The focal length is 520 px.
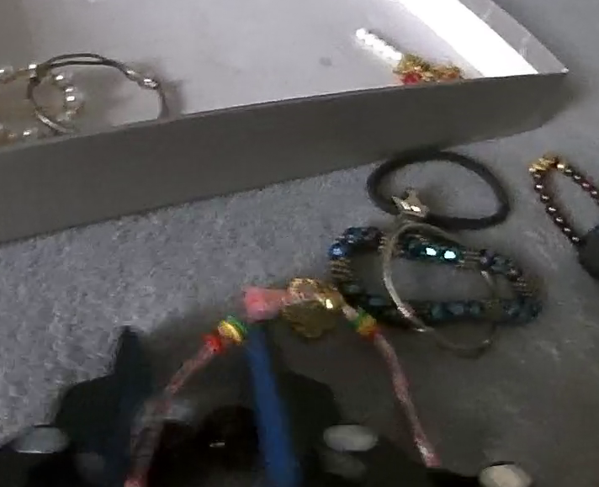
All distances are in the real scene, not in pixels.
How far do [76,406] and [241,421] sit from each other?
39 millimetres

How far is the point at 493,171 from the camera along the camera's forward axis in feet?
0.676

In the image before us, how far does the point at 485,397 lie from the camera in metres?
0.137

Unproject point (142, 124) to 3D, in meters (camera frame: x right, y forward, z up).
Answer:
(-0.037, 0.117, 0.028)

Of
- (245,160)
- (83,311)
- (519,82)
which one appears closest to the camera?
(83,311)

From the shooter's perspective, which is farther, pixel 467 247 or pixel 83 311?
pixel 467 247

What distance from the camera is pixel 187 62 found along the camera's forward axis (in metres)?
0.197

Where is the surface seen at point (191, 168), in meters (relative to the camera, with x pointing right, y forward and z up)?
(-0.029, 0.138, 0.020)

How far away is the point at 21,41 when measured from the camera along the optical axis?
0.599 ft

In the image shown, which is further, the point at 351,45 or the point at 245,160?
the point at 351,45

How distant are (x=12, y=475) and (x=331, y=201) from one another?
0.127m

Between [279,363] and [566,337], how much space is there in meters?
0.111

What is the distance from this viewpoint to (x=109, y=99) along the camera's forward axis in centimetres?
17.2

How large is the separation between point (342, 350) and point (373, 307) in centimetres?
1.6

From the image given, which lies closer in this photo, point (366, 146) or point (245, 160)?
point (245, 160)

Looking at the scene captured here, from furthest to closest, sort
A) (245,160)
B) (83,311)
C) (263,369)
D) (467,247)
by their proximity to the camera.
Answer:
(467,247) → (245,160) → (83,311) → (263,369)

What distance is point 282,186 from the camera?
16.8cm

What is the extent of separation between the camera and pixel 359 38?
9.57 inches

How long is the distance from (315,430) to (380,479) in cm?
1.6

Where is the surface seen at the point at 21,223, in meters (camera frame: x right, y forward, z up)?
(-0.073, 0.123, 0.005)

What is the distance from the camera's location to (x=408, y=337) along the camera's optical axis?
0.143 m

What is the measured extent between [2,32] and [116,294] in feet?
0.468

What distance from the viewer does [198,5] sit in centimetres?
22.8
